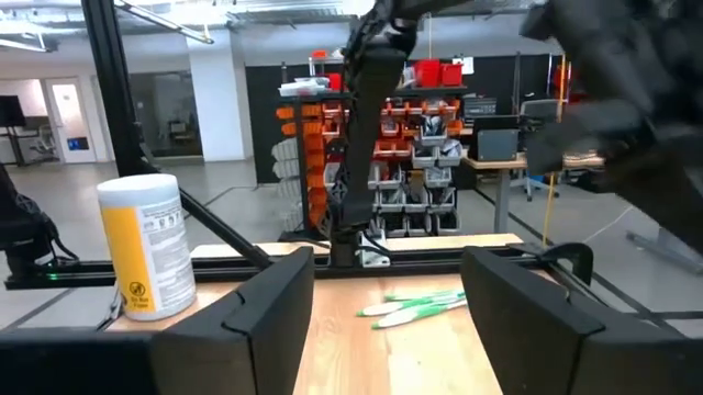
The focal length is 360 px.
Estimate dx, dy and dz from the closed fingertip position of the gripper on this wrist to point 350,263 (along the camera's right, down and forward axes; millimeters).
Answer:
(-14, 104, 548)

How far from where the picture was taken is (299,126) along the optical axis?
2564 mm

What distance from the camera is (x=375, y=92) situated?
49.4cm

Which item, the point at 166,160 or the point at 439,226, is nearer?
the point at 439,226

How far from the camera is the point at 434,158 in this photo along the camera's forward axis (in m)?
2.22

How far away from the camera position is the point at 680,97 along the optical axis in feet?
0.67

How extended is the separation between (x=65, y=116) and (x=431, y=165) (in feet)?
18.05

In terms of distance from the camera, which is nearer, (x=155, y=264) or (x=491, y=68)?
(x=155, y=264)

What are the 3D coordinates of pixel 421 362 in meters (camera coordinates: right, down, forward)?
(0.085, 0.204, 0.434)

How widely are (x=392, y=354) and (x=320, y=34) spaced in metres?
5.19

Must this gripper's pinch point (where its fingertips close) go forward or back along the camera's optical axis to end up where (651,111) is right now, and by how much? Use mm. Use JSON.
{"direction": "forward", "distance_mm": 94}

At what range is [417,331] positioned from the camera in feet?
1.61

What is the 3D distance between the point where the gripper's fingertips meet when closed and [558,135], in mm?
149

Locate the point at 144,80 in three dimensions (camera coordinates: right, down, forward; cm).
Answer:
(-306.0, -172.8, 511.4)

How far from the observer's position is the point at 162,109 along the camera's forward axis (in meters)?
5.26

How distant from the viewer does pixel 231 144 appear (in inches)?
217.52

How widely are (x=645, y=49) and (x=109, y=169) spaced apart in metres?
6.26

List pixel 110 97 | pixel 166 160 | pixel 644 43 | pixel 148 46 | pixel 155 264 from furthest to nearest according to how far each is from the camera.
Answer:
pixel 166 160
pixel 148 46
pixel 110 97
pixel 155 264
pixel 644 43

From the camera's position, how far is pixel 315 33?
495.6 centimetres

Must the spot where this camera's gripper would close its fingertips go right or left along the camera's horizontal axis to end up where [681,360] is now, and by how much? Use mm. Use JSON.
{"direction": "right", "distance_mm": 29}

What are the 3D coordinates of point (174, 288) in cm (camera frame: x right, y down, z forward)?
(-28.2, 14.2, 55.2)

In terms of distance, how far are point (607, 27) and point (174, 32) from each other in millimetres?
5996

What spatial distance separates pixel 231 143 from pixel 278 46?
5.373 feet

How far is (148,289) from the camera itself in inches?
20.87

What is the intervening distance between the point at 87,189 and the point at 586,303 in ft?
18.91

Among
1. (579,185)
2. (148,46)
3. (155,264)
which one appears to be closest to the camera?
(155,264)
